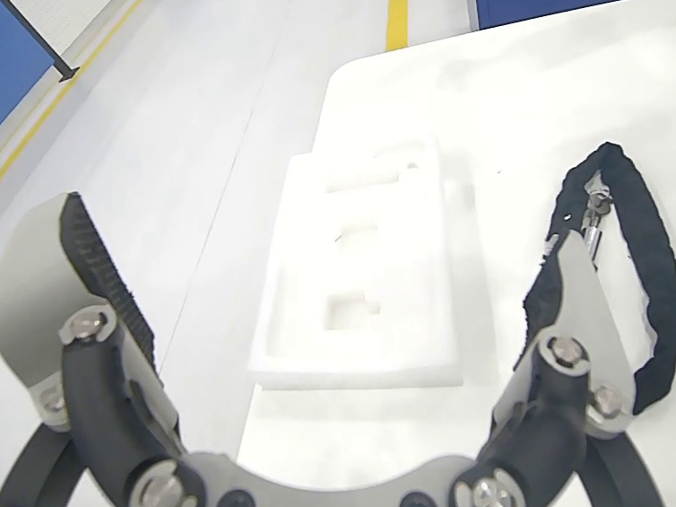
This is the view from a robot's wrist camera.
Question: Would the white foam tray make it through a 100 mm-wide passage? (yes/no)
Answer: No.

